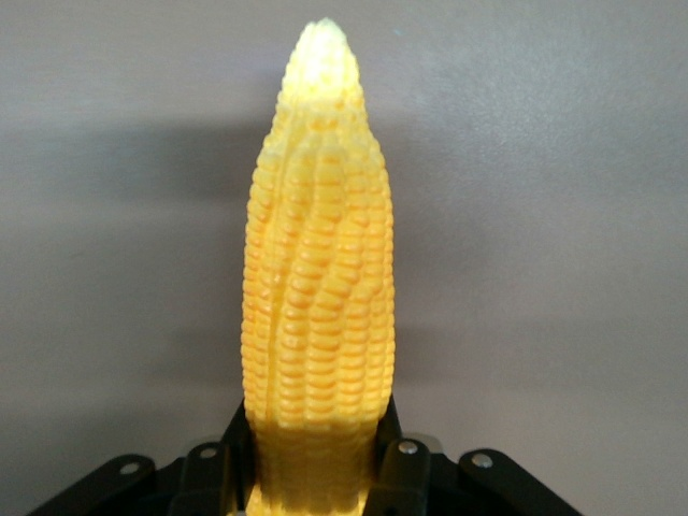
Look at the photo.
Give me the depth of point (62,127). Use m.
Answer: 0.168 metres
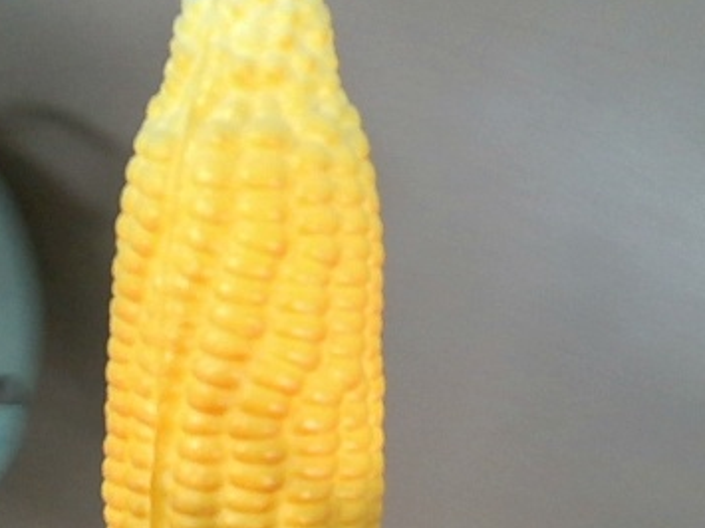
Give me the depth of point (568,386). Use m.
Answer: 0.383 metres
